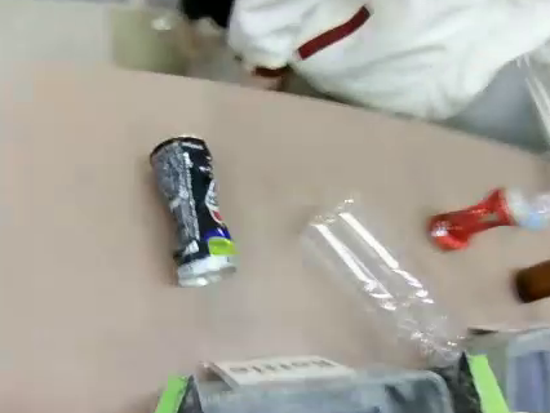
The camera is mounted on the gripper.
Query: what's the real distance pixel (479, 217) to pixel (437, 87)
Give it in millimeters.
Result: 276 millimeters
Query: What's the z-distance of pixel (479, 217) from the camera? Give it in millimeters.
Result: 539 millimeters
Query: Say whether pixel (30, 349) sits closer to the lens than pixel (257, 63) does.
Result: Yes
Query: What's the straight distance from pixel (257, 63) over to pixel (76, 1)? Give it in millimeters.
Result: 1211 millimeters
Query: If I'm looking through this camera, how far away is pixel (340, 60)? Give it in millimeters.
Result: 707 millimeters
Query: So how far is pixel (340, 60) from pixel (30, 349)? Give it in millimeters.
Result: 590 millimeters
